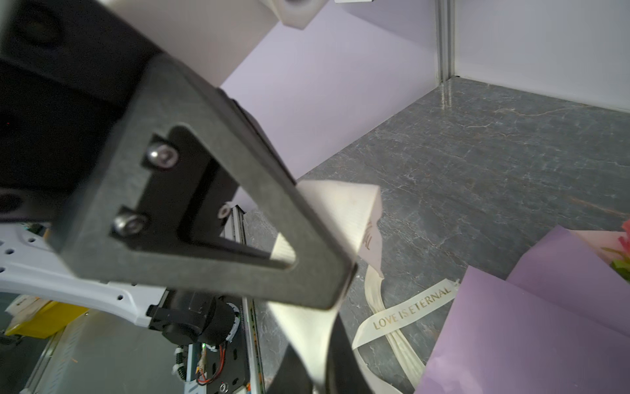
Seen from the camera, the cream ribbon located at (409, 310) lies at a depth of 30.7 cm.
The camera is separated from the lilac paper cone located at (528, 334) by 21.9 cm.
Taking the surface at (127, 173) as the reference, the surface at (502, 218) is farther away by 27.1 cm.
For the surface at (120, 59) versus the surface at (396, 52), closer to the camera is the surface at (120, 59).
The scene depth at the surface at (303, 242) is 6.2 cm.
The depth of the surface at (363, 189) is 7.6 cm.
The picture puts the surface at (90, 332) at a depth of 54.5 cm.
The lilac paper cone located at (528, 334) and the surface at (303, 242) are 29.1 cm apart.
